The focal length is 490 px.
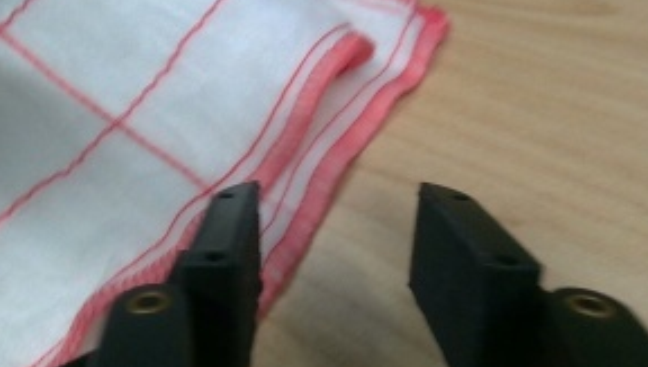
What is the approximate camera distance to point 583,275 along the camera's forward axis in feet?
0.409

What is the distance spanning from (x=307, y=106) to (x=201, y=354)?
91 mm

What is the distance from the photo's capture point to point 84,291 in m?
0.118

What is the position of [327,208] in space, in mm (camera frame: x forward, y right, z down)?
(136, 1, 7)

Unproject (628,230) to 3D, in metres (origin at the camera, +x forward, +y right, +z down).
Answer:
(0.131, 0.079, 0.012)

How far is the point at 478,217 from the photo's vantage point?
84 millimetres

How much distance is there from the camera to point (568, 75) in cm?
16.1

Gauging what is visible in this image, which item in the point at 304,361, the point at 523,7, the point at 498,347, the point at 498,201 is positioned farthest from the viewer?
the point at 523,7

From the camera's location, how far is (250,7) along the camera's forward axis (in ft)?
0.531

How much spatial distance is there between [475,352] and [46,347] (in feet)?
0.304

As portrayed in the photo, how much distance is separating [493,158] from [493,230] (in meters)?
0.069

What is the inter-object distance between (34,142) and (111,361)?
0.115 m

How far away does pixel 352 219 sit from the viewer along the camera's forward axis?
13.4cm

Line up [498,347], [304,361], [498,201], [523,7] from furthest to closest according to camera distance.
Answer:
1. [523,7]
2. [498,201]
3. [304,361]
4. [498,347]

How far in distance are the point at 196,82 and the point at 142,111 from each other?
19 millimetres

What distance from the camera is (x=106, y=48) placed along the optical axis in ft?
0.523

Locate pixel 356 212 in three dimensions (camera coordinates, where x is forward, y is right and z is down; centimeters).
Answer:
(13.5, 0.9, 0.8)

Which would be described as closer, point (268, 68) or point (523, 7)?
point (268, 68)

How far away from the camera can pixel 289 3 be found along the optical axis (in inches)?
6.38

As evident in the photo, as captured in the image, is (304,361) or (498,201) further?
(498,201)

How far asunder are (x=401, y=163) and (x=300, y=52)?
47 mm

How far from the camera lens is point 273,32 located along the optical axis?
158 mm

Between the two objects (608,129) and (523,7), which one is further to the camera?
(523,7)
